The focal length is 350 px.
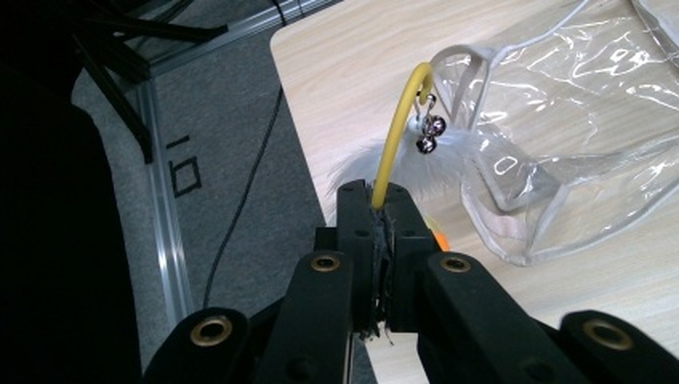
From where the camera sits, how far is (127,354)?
3.485ft

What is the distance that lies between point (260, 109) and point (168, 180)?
41.9cm

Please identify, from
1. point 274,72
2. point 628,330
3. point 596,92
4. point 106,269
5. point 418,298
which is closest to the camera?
point 628,330

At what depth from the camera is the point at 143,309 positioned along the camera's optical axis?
45.79 inches

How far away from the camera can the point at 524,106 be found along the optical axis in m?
0.412

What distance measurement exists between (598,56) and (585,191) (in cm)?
16.3

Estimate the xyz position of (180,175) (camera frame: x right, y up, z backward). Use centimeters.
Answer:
(-57.5, 6.2, -125.1)

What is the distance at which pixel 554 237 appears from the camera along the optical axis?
378 mm

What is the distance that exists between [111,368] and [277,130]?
871mm

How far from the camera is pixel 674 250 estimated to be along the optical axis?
0.352m

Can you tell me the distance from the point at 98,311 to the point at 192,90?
0.813 m

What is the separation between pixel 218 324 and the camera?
0.062m

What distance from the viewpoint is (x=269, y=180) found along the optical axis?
3.847 ft

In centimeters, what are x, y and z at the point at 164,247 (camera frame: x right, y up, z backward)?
(-60.8, -19.0, -119.9)

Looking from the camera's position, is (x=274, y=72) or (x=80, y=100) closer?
(x=274, y=72)

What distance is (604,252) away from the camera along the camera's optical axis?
0.364 metres

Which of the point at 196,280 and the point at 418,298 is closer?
the point at 418,298
